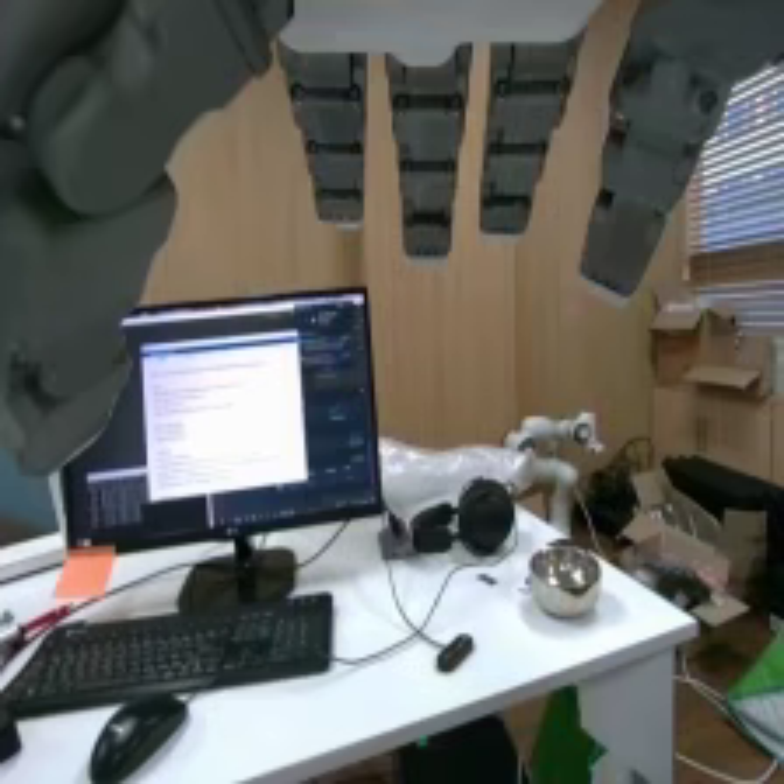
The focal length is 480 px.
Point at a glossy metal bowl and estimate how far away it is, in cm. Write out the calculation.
Pixel: (565, 579)
Edges: (530, 579), (600, 579)
Size in the image = 600 - 530 = 70 px
True size ~ 10.9 cm
Distance from the camera = focal length * true size / size in the image = 480 * 10.9 / 70 = 74.7 cm
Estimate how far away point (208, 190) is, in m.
2.390
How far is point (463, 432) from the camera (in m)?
2.664
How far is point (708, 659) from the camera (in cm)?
184.7
